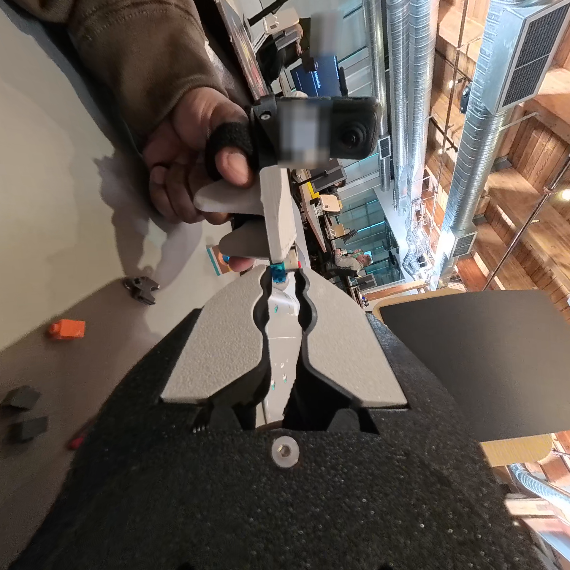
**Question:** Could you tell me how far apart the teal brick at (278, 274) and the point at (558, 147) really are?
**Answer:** 4158 mm

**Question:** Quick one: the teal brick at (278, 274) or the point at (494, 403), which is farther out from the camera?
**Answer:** the point at (494, 403)

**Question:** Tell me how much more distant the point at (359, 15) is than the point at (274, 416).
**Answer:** 4168 mm

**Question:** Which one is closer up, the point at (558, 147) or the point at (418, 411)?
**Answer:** the point at (418, 411)

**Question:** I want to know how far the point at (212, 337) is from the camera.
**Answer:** 81 mm

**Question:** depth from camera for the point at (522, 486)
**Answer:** 3838 mm

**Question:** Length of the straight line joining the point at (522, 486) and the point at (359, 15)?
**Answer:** 8622 mm

